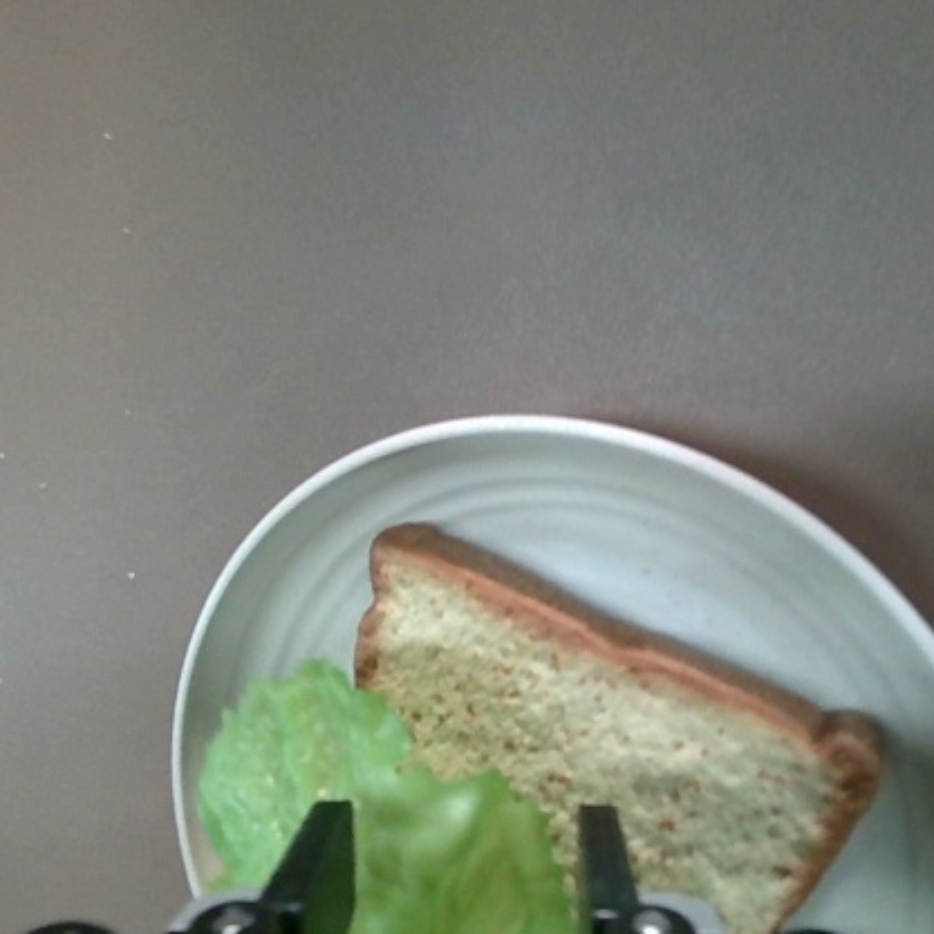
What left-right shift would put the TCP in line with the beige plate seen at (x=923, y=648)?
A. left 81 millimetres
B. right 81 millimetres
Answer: B.
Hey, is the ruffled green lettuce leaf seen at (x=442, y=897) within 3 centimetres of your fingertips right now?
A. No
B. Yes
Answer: B.
